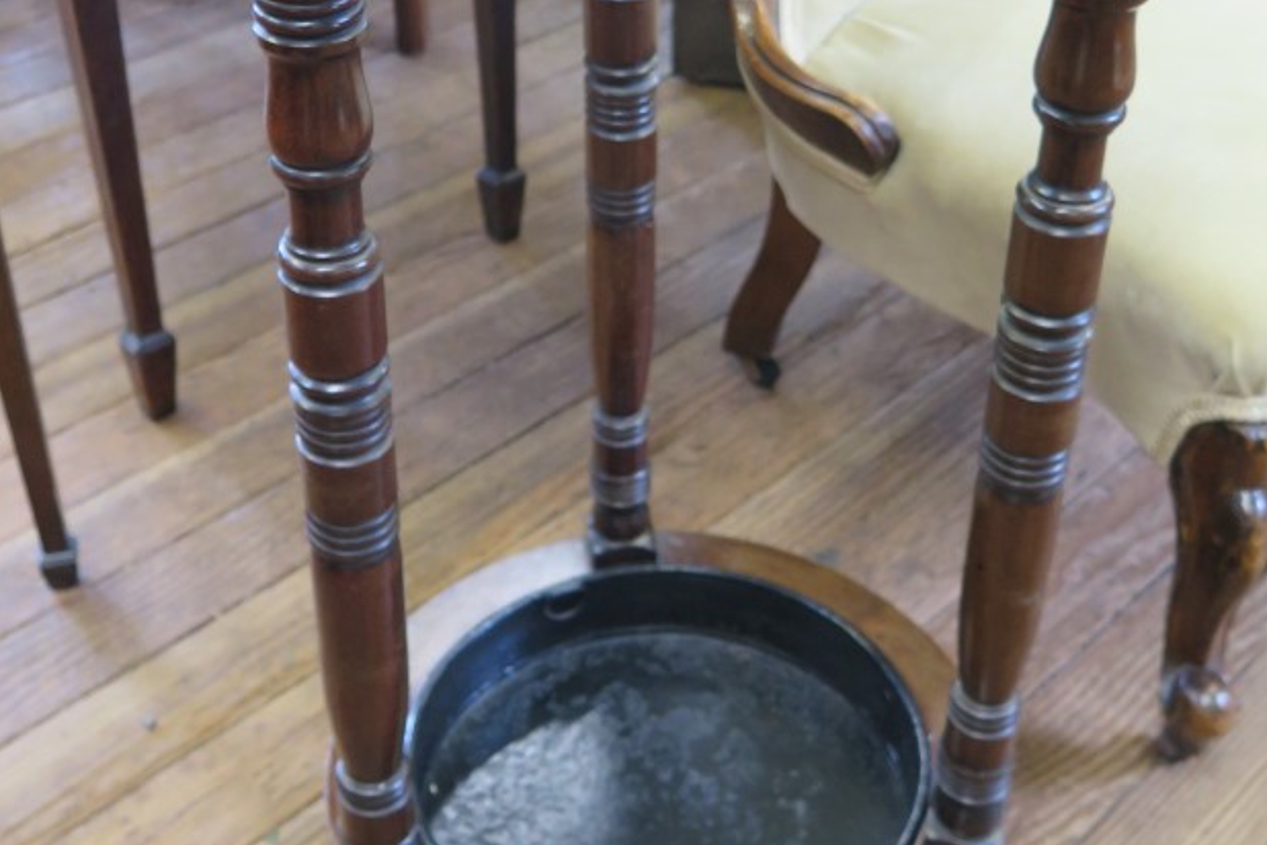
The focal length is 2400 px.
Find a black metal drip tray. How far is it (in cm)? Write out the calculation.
Position in the image: (667, 772)
Endpoints: (415, 768), (927, 776)
Span in pixels = sqrt((927 - 415)^2 + (776 - 768)^2) = 512 px
True span ≈ 26.4 cm
Depth = focal length * true span / span in pixels = 2400 * 26.4 / 512 = 123.8 cm
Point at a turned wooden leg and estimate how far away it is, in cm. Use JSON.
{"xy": [345, 450], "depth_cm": 98.0}
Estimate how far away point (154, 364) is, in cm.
157.2
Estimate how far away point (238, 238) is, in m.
1.828
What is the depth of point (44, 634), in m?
1.416
